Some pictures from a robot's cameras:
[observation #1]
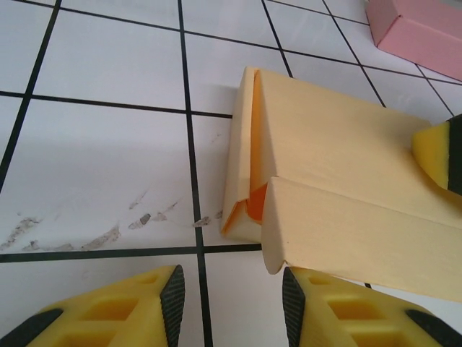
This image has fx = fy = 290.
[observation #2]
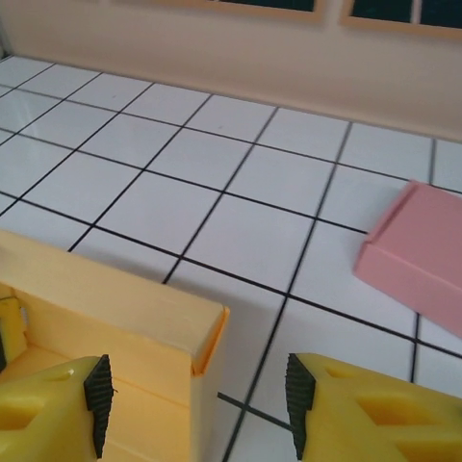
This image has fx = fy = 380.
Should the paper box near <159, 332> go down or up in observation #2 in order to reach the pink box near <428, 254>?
up
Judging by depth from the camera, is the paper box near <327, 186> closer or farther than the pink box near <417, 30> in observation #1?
closer
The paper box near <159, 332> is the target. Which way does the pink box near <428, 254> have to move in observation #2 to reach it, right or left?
left
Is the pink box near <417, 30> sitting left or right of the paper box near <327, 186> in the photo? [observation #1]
right
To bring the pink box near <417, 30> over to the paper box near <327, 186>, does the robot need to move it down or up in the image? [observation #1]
down
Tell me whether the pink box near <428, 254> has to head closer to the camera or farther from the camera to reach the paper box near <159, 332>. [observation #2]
closer
